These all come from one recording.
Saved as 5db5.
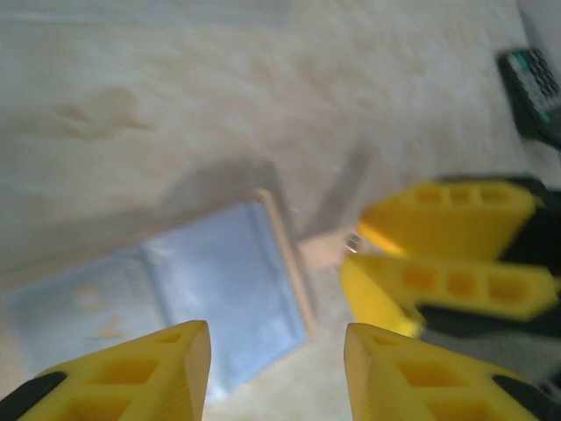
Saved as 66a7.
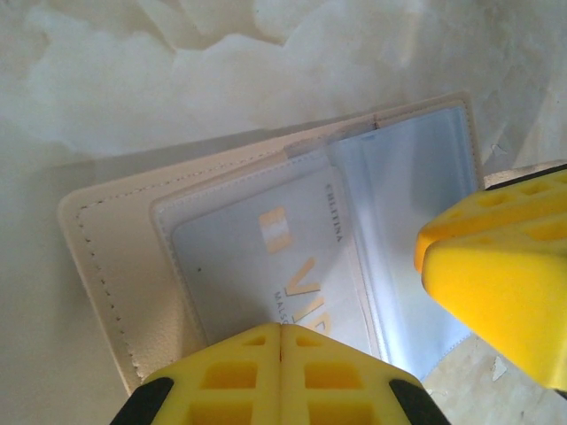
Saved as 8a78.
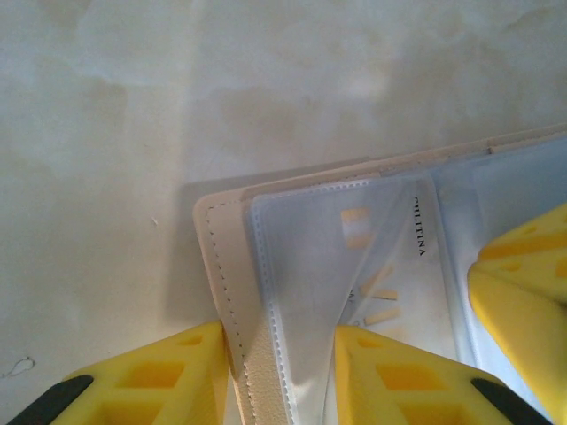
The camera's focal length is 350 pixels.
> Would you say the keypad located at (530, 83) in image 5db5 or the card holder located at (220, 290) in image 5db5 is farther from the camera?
the keypad
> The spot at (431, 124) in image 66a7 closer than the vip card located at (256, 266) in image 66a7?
no
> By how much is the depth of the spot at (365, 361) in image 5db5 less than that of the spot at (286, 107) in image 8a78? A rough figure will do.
3 centimetres
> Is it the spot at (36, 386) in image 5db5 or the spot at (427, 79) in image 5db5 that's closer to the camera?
the spot at (36, 386) in image 5db5
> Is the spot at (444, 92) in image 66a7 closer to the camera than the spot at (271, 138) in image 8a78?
no
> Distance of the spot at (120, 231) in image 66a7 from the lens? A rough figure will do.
8 centimetres
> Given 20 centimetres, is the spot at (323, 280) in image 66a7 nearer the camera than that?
yes
